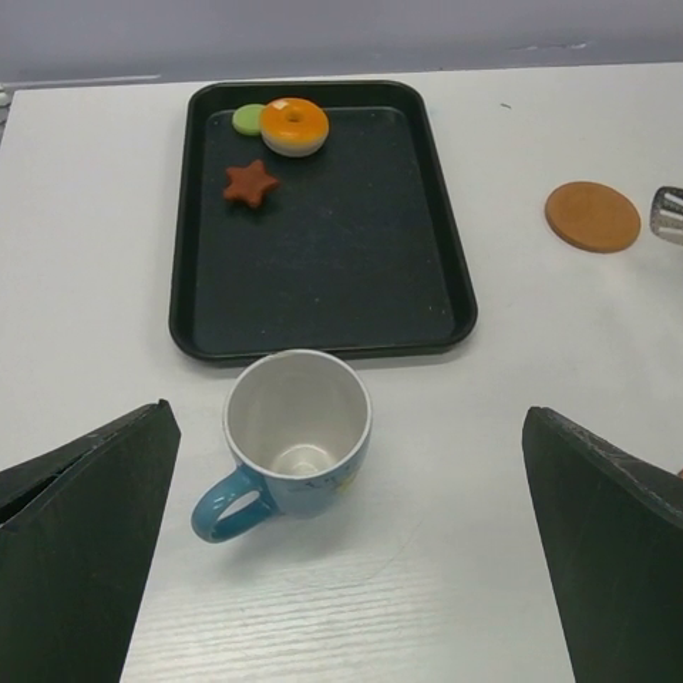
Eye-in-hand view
Q1. Compute the lateral displacement of the blue cup at (x=298, y=406) from the center of the fingertips. I need it in m. Tell me briefly.
A1. Something like 0.044m to the left.

Q2. Which way must you shift to be aligned with the black tray at (x=326, y=271): left or right? Tell me briefly.
A2. Left!

Q3. How far forward, along the gripper's axis, is the blue cup at (x=298, y=406) from the tips of the jaws, in m? Tell me briefly.
A3. 0.140m along the approach axis.

Q4. Approach-axis distance from fingertips to the black tray at (x=326, y=271), please. I need it in m. Answer in a sentence.
A4. That'd be 0.306m.

